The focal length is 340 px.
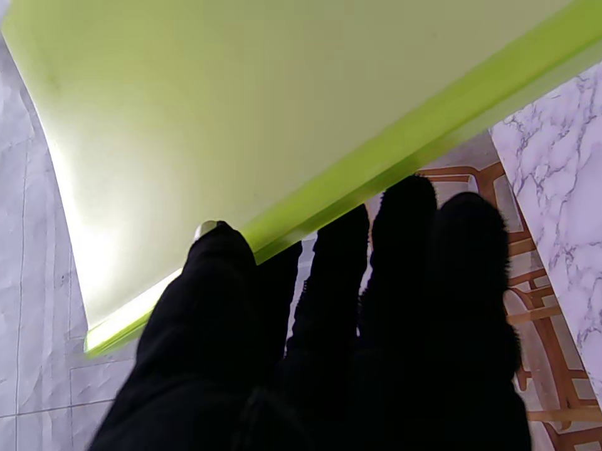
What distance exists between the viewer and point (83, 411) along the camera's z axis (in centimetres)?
53.1

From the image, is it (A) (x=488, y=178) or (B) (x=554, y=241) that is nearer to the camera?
(B) (x=554, y=241)

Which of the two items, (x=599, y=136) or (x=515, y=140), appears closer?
(x=599, y=136)

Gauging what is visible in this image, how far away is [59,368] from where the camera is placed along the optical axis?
1.824ft

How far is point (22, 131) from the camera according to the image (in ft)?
2.335

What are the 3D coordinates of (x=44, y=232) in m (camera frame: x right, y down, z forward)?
(-0.482, 0.014, 0.633)

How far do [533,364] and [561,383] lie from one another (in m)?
0.035

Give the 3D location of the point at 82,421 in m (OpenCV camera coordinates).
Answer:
(-0.350, 0.313, 0.527)

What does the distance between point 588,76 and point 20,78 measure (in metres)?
0.998

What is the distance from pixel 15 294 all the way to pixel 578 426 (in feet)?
2.937

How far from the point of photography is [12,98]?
744mm

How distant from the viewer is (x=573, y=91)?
30.0cm

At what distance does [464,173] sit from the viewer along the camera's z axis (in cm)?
56.4

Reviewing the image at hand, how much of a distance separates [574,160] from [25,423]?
0.831 metres

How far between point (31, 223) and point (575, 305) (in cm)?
85.2

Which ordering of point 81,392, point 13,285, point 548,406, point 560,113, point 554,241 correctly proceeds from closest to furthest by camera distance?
point 560,113
point 554,241
point 548,406
point 81,392
point 13,285

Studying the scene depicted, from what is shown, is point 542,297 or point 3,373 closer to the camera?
point 542,297

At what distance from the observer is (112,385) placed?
1.764ft

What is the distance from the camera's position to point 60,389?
545mm

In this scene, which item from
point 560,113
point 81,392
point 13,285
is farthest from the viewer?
point 13,285

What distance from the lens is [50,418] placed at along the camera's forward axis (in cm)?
53.4

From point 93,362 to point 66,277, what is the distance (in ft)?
0.536

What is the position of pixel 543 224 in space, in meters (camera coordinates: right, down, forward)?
(0.266, -0.001, 0.377)
